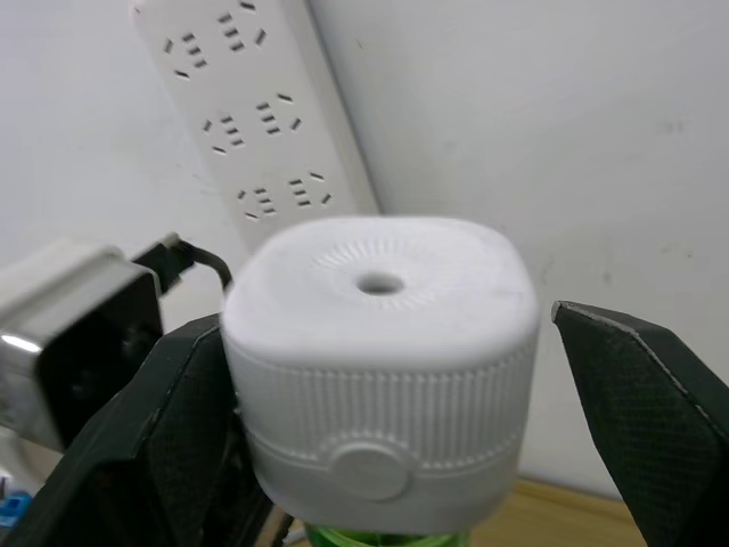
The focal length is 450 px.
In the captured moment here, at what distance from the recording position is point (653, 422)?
0.068 meters

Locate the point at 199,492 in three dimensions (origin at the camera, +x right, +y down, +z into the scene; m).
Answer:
(-0.025, 0.034, 0.067)

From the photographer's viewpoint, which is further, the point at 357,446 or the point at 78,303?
the point at 78,303

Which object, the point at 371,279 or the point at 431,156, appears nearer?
the point at 371,279

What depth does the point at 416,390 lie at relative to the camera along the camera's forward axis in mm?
64

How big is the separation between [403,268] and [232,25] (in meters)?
0.180

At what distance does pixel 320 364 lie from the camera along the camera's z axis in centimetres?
6.6

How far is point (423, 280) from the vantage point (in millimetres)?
83

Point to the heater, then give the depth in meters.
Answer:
(382, 342), 0.066 meters

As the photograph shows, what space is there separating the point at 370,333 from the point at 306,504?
36 mm

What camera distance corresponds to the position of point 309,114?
0.226 m

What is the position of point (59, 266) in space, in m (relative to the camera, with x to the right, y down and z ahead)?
(-0.079, -0.001, 0.113)

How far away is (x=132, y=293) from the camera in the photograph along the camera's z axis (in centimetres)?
11.4

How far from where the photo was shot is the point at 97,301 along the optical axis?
0.104 meters

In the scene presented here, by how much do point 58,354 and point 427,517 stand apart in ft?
0.278

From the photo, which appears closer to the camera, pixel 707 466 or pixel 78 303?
pixel 707 466

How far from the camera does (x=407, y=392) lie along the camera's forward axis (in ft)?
0.212

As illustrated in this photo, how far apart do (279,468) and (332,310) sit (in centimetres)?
3.0
